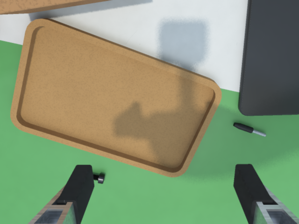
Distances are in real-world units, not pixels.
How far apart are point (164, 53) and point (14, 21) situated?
0.155m

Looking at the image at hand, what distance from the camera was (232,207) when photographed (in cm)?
35.1

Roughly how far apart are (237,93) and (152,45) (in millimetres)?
108

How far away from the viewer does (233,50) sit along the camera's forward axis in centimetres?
27.5

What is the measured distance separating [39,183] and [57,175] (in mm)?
28

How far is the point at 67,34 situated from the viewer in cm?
27.0

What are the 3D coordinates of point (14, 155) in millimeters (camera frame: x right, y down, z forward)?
(-165, 53, 327)

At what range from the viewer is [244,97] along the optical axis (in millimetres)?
286

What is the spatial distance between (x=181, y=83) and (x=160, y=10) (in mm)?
78

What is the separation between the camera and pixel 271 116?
30.3cm

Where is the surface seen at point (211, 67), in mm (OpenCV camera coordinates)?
(67, -48, 282)

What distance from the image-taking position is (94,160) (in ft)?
1.075

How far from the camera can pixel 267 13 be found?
0.254m

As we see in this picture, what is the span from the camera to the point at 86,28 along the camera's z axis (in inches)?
10.63

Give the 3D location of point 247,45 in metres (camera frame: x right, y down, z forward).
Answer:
(0.099, -0.067, 0.265)

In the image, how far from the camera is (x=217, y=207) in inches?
13.84

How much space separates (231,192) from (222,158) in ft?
0.178
